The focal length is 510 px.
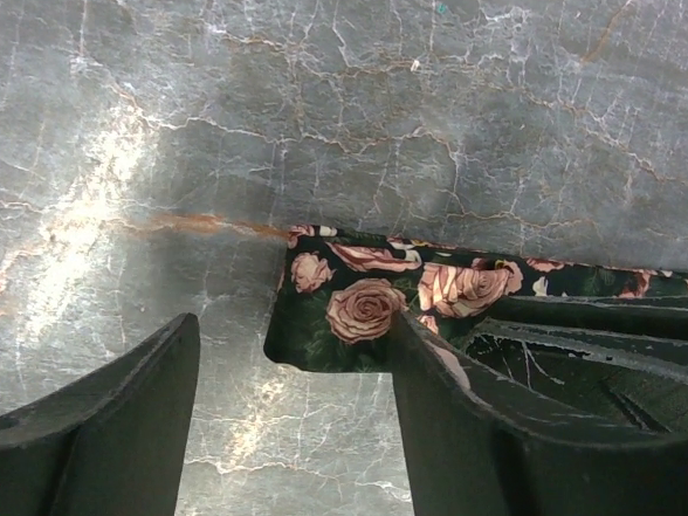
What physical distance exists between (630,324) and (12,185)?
0.170 metres

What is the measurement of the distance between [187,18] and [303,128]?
0.046 meters

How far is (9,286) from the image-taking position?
5.65 inches

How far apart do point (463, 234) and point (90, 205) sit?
12.2 centimetres

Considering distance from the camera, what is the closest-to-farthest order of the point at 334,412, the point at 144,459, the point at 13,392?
the point at 144,459 → the point at 13,392 → the point at 334,412

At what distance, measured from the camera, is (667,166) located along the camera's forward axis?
0.194 m

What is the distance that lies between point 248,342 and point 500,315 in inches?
3.13

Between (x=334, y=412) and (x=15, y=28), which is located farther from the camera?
(x=334, y=412)

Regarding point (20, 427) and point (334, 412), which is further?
point (334, 412)

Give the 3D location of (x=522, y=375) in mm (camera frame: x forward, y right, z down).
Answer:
(135, 46, 30)

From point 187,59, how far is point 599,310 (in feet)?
0.433

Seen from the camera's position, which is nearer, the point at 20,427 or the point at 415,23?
the point at 20,427

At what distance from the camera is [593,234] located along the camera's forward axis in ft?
0.630

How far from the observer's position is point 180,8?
140 mm

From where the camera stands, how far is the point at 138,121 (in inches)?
5.65

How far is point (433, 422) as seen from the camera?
0.339 ft

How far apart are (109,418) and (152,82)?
103 millimetres

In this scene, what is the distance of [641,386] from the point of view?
0.383ft

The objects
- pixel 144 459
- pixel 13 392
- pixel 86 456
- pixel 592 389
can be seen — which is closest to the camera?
pixel 86 456

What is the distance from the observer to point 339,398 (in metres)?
0.180

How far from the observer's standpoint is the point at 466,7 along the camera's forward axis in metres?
0.162

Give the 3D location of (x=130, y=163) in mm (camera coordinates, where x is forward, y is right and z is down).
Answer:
(145, -64, -28)

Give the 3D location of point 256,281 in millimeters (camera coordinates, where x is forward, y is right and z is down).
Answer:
(163, -29, 8)
